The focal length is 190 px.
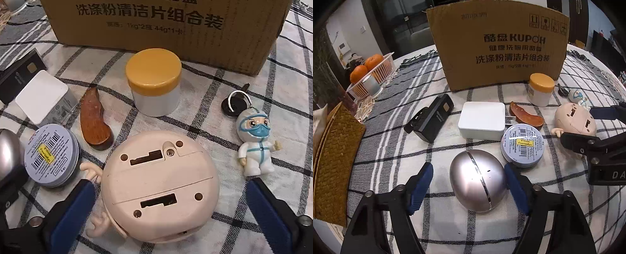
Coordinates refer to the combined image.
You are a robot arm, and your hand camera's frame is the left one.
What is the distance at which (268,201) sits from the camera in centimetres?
7.3

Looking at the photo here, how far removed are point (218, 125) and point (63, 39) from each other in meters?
0.20

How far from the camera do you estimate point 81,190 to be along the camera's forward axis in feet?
0.30

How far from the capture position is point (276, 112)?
152 millimetres

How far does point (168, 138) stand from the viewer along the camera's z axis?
0.374 feet

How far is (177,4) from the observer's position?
12.5 cm

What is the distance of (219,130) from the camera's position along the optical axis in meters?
0.15

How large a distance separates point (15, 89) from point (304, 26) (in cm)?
42.3

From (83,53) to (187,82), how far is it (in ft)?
0.41

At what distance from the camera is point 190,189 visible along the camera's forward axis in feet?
0.32

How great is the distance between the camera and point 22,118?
0.17 m

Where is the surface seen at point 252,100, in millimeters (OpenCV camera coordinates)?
(86, -23, 158)

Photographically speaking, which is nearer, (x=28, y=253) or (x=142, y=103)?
(x=28, y=253)

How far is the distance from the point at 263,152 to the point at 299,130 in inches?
2.38

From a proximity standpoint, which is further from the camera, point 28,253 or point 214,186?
point 214,186

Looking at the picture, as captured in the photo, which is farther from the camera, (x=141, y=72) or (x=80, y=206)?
(x=141, y=72)

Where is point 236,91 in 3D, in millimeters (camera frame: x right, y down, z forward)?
(68, -30, 153)
